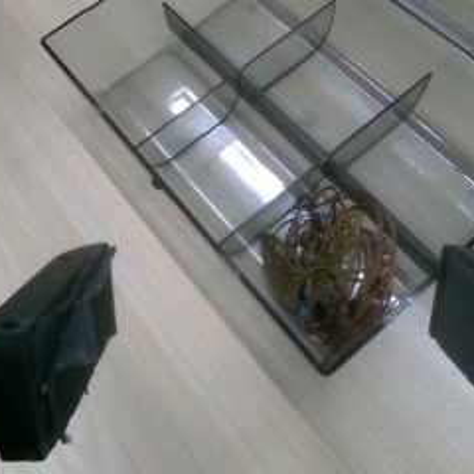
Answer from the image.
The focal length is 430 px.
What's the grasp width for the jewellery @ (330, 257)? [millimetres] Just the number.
53
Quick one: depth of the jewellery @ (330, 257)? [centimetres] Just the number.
16.4
